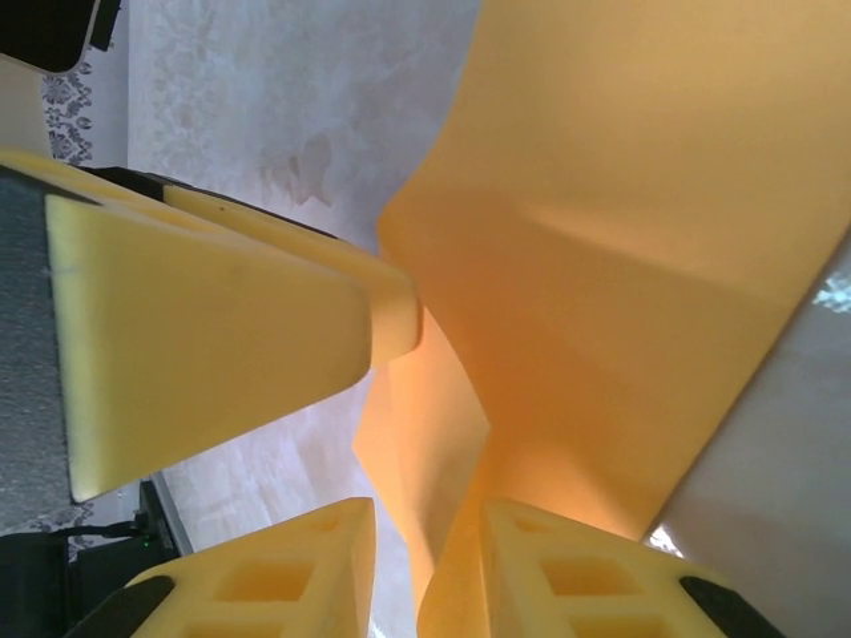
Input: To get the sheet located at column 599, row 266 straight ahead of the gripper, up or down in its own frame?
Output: Up.
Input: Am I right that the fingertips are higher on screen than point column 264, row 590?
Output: Yes.
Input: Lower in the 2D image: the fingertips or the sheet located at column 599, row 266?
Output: The fingertips.
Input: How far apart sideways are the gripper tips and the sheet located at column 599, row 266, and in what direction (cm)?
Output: Right by 3.2 cm.
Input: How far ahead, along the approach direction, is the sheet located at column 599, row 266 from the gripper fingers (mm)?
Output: 24 mm.
